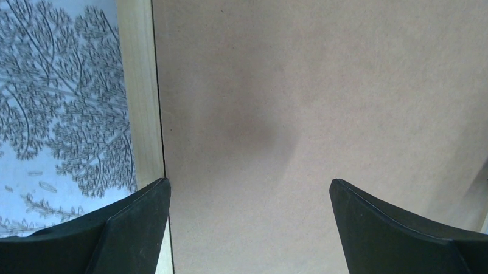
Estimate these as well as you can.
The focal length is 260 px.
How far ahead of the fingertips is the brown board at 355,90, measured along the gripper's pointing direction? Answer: around 7.6 centimetres
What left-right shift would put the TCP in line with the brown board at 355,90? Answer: right 7.4 centimetres
